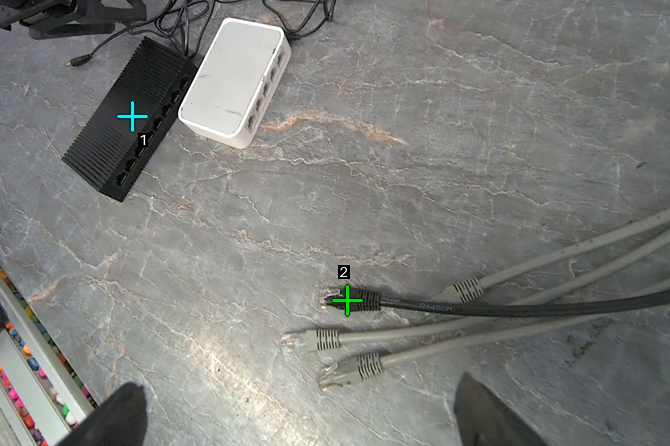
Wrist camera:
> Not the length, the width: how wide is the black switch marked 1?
7.2 cm
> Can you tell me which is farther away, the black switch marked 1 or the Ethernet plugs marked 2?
The black switch
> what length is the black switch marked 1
14.0 cm
